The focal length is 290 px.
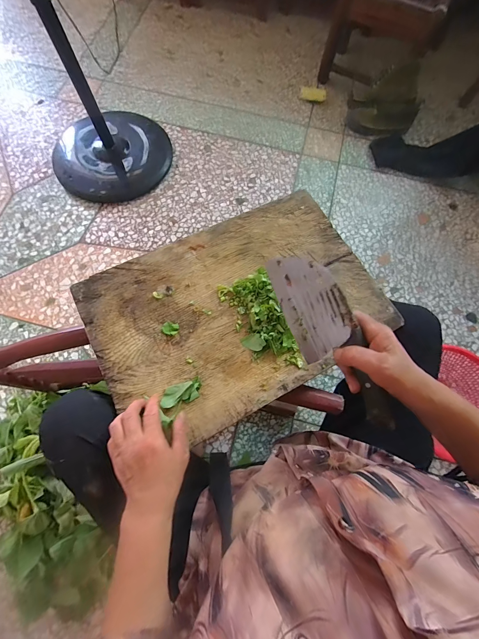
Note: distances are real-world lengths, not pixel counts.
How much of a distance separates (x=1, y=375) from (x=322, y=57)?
1.552 m

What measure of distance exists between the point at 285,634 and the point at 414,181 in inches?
50.97

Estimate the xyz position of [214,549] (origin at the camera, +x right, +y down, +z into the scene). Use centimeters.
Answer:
(-3.0, 28.0, 35.0)

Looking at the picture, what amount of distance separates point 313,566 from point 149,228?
0.995m

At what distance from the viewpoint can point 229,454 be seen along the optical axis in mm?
792

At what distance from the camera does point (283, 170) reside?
3.550ft

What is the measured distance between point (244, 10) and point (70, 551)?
2.110 m

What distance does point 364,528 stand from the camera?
232 mm

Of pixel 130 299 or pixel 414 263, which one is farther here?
pixel 414 263

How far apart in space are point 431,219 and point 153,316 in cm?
103.0

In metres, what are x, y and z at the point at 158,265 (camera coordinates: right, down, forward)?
(-0.144, -0.095, 0.510)

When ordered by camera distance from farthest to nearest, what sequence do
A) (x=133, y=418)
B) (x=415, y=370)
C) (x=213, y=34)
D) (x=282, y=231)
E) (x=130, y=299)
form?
(x=213, y=34) → (x=282, y=231) → (x=130, y=299) → (x=133, y=418) → (x=415, y=370)

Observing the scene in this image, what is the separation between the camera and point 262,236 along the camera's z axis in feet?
1.780

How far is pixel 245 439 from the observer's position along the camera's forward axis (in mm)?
804

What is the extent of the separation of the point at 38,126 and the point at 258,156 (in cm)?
85.9

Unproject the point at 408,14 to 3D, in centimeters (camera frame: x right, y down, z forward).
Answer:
(56.4, -102.1, 96.1)

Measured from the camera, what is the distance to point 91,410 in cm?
41.3

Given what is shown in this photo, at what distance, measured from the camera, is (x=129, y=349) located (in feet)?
1.508

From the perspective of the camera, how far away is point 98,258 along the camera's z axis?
3.125 feet

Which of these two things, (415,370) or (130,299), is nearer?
(415,370)

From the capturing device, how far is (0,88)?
45.62 inches

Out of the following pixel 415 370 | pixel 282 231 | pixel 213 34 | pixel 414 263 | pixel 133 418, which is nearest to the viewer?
pixel 415 370

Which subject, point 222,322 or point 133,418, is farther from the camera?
point 222,322
